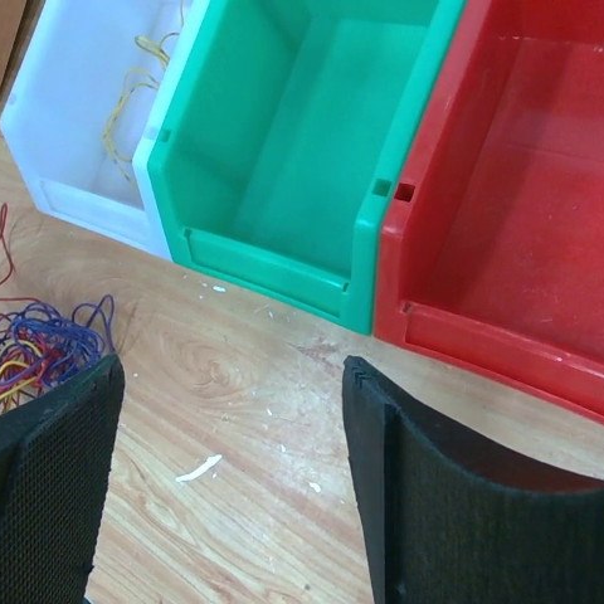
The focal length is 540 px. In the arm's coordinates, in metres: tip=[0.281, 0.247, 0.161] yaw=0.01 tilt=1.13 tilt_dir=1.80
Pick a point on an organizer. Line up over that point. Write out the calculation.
Organizer: at (588, 251)
Where the gripper would land: (366, 390)
Error right in the image: about 0.106 m
Error up in the image: about 0.060 m
Image right, in the arm's axes = (cos(yaw), sin(yaw)) = (cos(0.01), sin(0.01)) = (1.000, 0.010)
Image up, in the arm's axes = (-sin(yaw), cos(yaw)) = (-0.010, 1.000)
Move = error right * image right + error up * image up = 0.106 * (1.000, 0.010) + 0.060 * (-0.010, 1.000) = (0.105, 0.061) m
Goal = tip + move = (0.281, 0.247) + (0.105, 0.061) = (0.386, 0.308) m
Length of the move = sqrt(0.105^2 + 0.061^2) = 0.121 m
Lined up already (within 0.02 m)? 0.121 >= 0.02, so no
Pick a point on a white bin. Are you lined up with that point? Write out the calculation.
White bin: at (81, 57)
Where the gripper would land: (366, 390)
Error right in the image: about -0.159 m
Error up in the image: about 0.208 m
Image right, in the arm's axes = (cos(yaw), sin(yaw)) = (cos(0.01), sin(0.01)) = (1.000, 0.010)
Image up, in the arm's axes = (-sin(yaw), cos(yaw)) = (-0.010, 1.000)
Move = error right * image right + error up * image up = -0.159 * (1.000, 0.010) + 0.208 * (-0.010, 1.000) = (-0.161, 0.206) m
Goal = tip + move = (0.281, 0.247) + (-0.161, 0.206) = (0.120, 0.453) m
Length of the move = sqrt((-0.161)^2 + 0.206^2) = 0.261 m
Lined up (within 0.02 m)? 0.261 >= 0.02, so no
